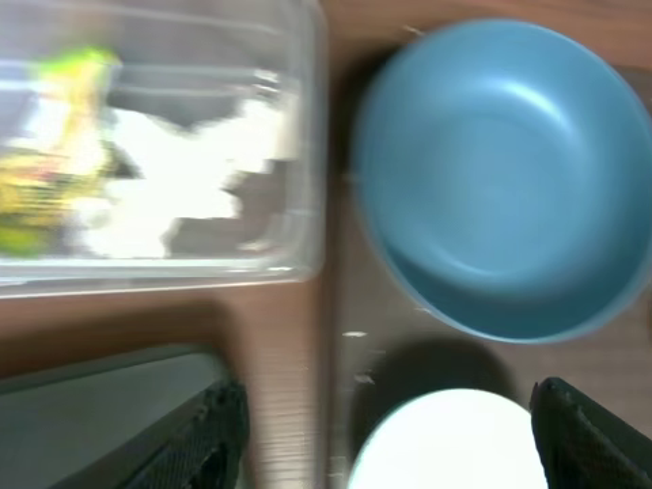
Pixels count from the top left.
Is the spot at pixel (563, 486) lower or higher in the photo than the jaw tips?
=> In the photo, the spot at pixel (563, 486) appears lower than the jaw tips.
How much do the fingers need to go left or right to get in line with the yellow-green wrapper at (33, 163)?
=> Maybe 18.8 cm left.
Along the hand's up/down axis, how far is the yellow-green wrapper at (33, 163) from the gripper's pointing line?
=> It's 0.9 cm up.
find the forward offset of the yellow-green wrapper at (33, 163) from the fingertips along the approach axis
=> The yellow-green wrapper at (33, 163) is 15.5 cm ahead.
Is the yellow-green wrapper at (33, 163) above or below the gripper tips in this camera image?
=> The yellow-green wrapper at (33, 163) appears above the gripper tips in the camera image.
